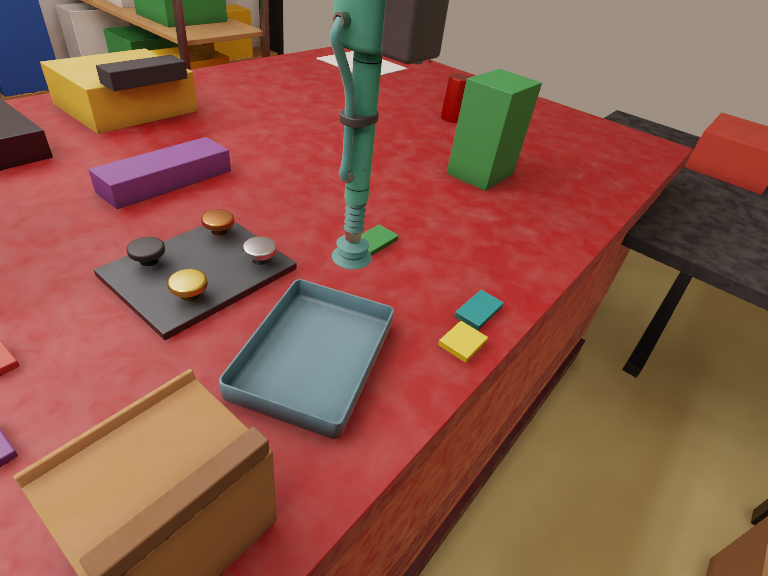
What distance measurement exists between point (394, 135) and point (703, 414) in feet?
5.327

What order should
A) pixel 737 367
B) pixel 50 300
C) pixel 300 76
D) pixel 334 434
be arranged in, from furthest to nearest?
pixel 737 367 > pixel 300 76 > pixel 50 300 > pixel 334 434

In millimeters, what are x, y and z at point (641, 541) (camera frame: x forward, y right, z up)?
(1462, 782, -770)

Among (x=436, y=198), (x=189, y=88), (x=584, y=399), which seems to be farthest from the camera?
(x=584, y=399)

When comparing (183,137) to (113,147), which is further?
(183,137)

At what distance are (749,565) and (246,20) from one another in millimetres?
3088

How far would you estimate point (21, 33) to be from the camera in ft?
6.310

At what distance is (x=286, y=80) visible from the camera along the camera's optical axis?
153.0 centimetres

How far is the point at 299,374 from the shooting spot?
0.636 m

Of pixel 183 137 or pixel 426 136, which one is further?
pixel 426 136

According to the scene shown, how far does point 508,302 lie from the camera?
2.645 ft

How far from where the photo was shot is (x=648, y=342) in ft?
5.504

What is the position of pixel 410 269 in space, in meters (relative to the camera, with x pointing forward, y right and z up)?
(0.845, 0.047, 0.032)

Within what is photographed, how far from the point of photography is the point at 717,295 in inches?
98.69

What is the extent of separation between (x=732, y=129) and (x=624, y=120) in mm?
461

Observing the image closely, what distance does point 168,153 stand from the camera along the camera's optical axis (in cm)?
96.3

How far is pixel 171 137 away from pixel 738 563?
1.796m

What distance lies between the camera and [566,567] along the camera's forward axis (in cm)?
137.8

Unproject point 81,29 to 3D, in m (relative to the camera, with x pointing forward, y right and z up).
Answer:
(2.073, -1.303, 1.113)

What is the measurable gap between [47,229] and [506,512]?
1.402 metres

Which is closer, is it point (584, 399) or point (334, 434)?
point (334, 434)

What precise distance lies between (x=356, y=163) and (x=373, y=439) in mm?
363

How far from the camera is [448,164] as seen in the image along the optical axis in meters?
1.136
